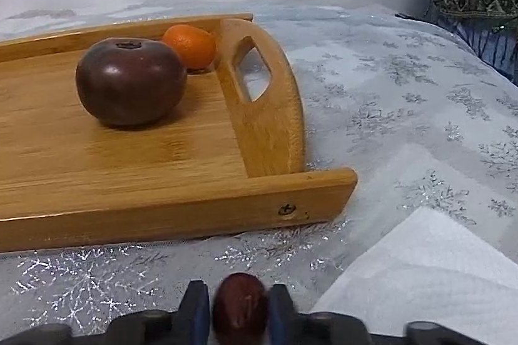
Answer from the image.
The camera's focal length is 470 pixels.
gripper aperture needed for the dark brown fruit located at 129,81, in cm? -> ~6.3 centimeters
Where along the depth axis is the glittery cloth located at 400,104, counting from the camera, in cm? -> ~31.9 centimeters
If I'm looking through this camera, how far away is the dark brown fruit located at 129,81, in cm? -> ~24.5 centimeters
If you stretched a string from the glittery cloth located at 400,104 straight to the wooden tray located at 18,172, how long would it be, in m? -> ~0.257 meters
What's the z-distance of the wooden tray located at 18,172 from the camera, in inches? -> ~9.3 inches
